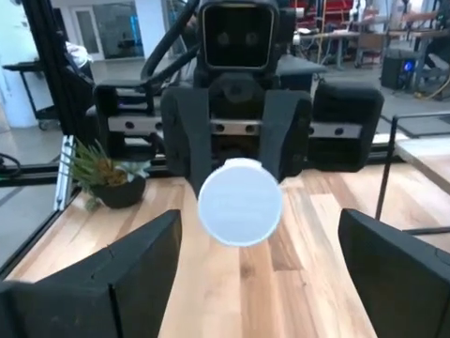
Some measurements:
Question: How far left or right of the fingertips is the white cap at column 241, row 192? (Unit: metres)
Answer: For the white cap at column 241, row 192: 0.008 m to the left.

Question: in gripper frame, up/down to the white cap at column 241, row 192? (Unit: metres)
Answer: Approximately 0.017 m up.

